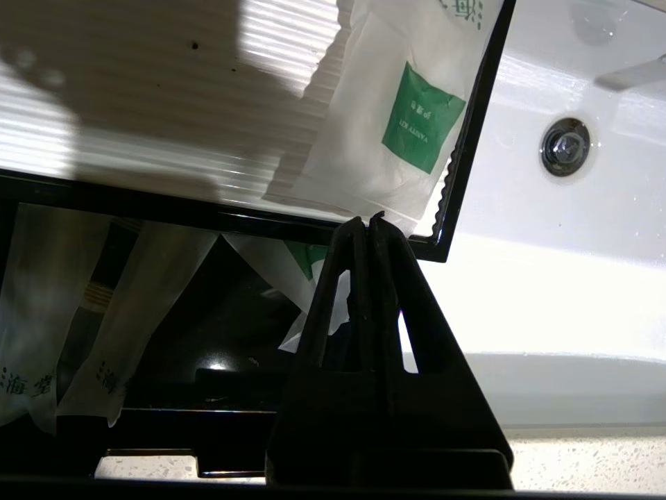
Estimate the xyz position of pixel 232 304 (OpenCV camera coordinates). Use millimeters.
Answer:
(-54, 29, 239)

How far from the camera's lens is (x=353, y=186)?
174 millimetres

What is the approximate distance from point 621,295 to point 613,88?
228 mm

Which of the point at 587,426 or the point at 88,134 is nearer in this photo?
the point at 88,134

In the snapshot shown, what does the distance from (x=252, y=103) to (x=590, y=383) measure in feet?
1.431

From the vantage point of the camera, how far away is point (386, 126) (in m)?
0.168

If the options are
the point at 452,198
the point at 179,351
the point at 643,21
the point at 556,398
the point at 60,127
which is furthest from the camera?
the point at 556,398

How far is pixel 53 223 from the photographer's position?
0.182 m

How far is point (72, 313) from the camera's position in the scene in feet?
0.647

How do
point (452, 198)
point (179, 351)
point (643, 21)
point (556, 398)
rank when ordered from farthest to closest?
point (556, 398), point (643, 21), point (179, 351), point (452, 198)

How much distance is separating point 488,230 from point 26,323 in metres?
0.381

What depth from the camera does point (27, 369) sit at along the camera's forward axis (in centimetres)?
18.5

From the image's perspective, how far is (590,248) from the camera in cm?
48.2

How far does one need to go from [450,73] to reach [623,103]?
0.348 meters

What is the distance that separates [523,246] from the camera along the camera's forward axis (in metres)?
0.457

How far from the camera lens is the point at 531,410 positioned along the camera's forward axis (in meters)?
0.373

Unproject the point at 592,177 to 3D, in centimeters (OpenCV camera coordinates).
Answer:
(26.8, -7.5, 46.6)

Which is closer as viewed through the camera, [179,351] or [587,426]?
[179,351]

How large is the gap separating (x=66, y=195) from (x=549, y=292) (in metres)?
0.457

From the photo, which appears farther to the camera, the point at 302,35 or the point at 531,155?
the point at 531,155

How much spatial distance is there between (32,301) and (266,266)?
0.322 feet

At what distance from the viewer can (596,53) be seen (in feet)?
1.150

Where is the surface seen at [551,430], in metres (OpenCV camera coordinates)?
(0.171, 0.142, 0.351)
